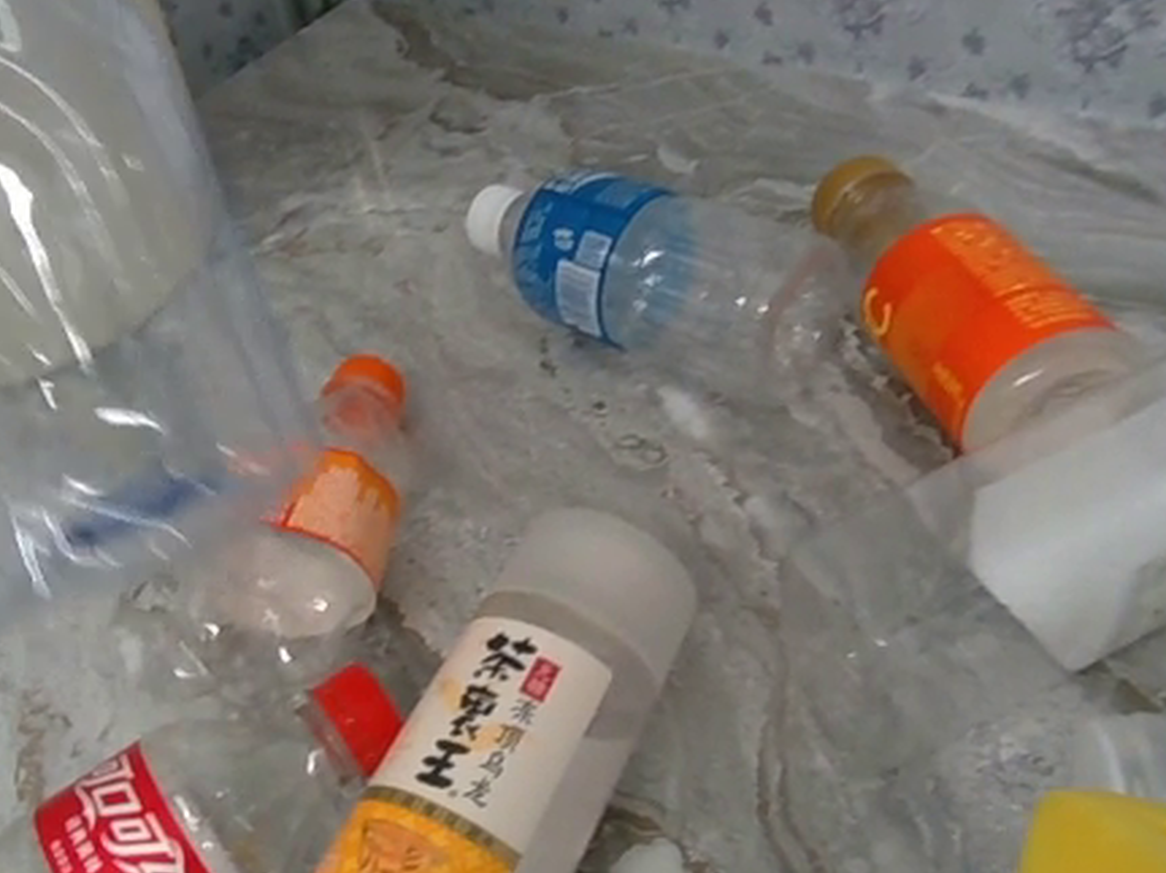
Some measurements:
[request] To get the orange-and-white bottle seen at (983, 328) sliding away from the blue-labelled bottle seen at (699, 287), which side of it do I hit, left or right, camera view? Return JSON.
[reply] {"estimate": "left"}
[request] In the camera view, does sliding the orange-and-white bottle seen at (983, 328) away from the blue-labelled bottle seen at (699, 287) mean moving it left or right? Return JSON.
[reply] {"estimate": "right"}
